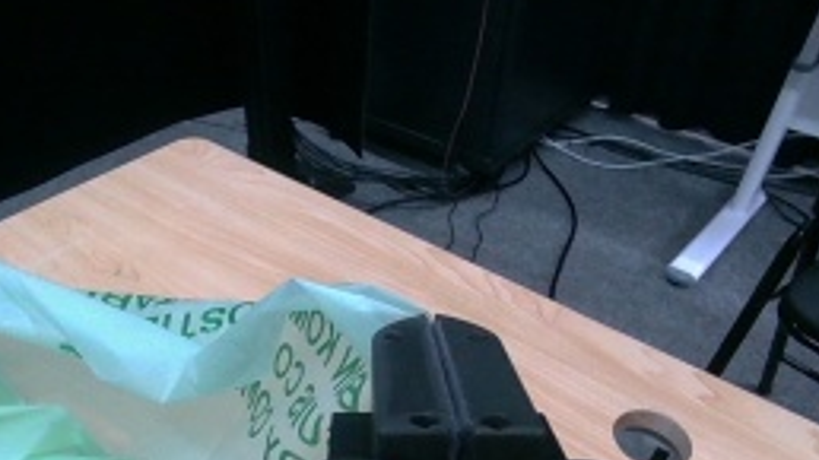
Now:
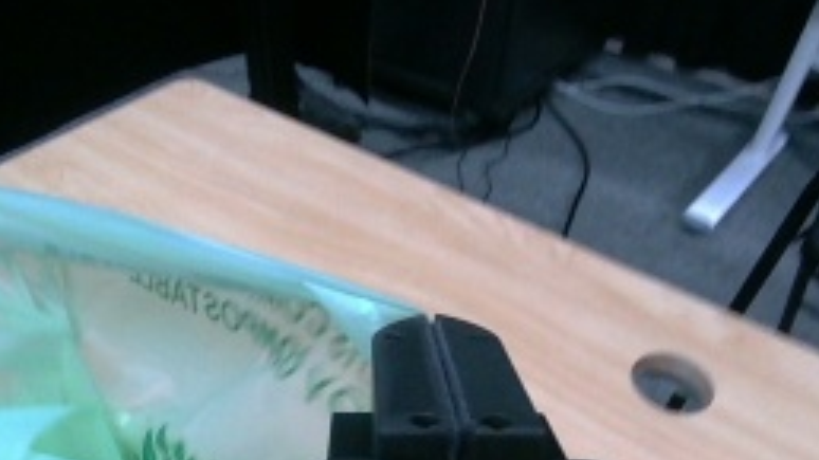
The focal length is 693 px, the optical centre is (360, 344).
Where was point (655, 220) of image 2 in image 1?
[641, 272]
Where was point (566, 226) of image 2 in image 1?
[554, 278]
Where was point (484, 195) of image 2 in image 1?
[474, 246]
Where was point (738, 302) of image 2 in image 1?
[715, 364]
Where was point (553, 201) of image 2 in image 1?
[542, 253]
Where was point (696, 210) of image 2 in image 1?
[681, 264]
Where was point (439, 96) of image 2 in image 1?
[431, 150]
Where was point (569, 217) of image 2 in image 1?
[557, 269]
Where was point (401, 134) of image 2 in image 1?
[394, 186]
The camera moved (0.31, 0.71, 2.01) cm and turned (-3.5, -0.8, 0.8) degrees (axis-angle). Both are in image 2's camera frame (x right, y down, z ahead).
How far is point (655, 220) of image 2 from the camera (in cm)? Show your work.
In image 1: (641, 272)
Lens distortion: small
With the camera's turn undone = (641, 272) rotated by (3.5, 0.8, -0.8) degrees = (653, 224)
Shift in y = 224 - 220 = 4 px, too small to triangulate
Depth ≈ 155.8 cm
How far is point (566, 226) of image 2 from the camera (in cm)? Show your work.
In image 1: (554, 278)
Lens distortion: small
With the camera's turn undone = (554, 278) rotated by (3.5, 0.8, -0.8) degrees = (565, 232)
Shift in y = 232 - 226 = 6 px, too small to triangulate
Depth ≈ 154.0 cm
